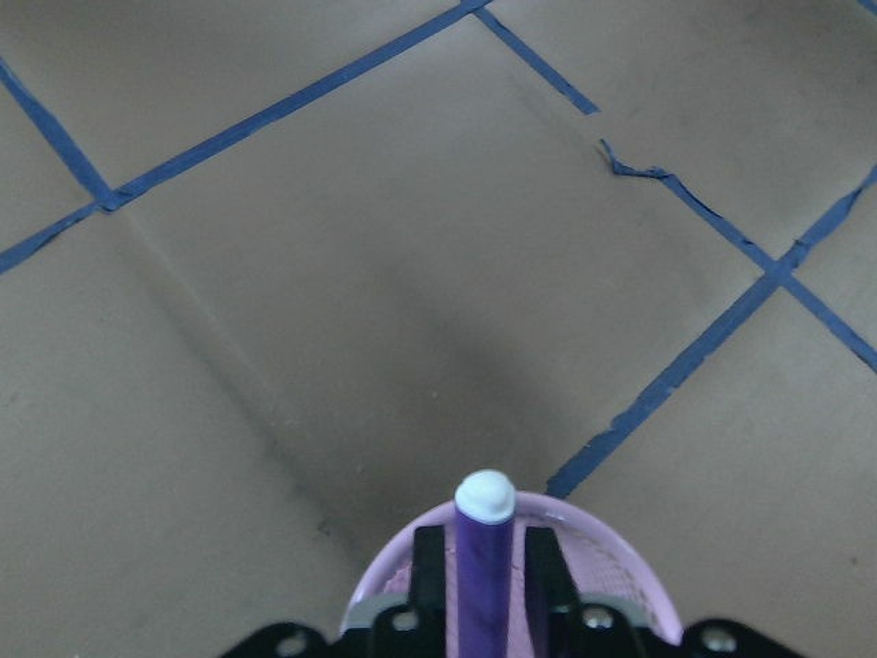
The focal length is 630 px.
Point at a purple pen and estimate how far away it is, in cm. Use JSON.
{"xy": [485, 494], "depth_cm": 14.2}
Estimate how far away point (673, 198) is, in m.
0.345
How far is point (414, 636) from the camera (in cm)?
10.9
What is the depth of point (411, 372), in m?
0.286
